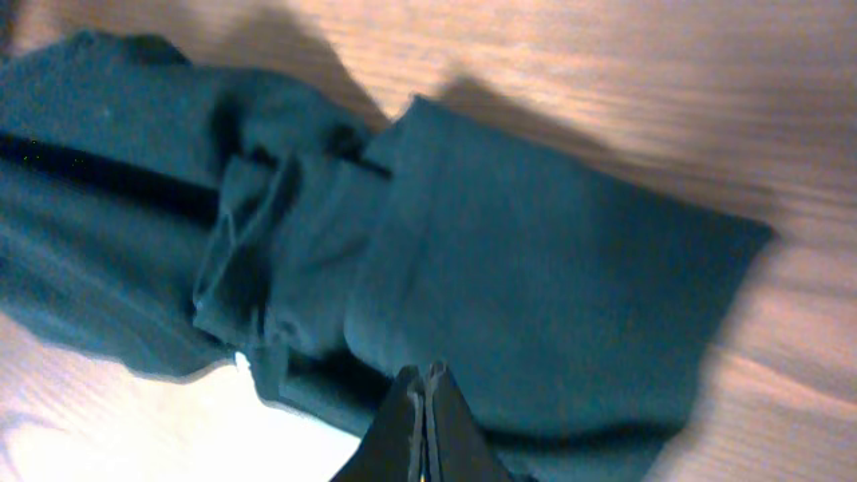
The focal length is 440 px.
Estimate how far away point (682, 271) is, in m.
0.18
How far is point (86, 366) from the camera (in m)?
0.31
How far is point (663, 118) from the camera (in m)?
0.18
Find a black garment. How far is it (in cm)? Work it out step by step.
Location: (224, 226)
Opposite edges: (310, 411), (394, 124)
Span in pixels = √((394 - 310)² + (411 - 124)²) = 299 px
True span ≈ 15.2 cm
Depth = focal length × true span / span in pixels = 440 × 15.2 / 299 = 22.4 cm
